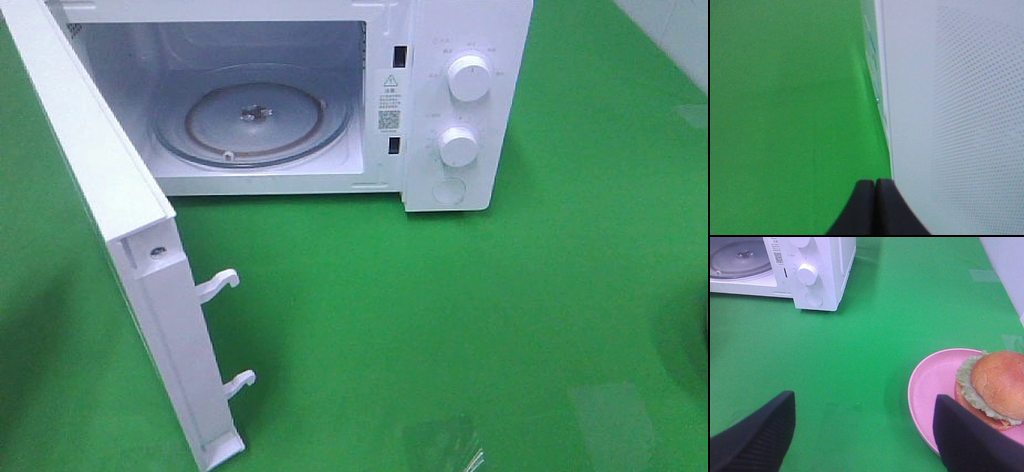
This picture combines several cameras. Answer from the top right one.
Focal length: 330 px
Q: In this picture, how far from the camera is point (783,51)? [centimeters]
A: 67.1 cm
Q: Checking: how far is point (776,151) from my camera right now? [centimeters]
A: 44.7 cm
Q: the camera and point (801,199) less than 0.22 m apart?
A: no
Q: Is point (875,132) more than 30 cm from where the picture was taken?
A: yes
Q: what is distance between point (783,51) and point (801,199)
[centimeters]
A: 38.2 cm
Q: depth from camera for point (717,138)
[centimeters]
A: 48.6 cm
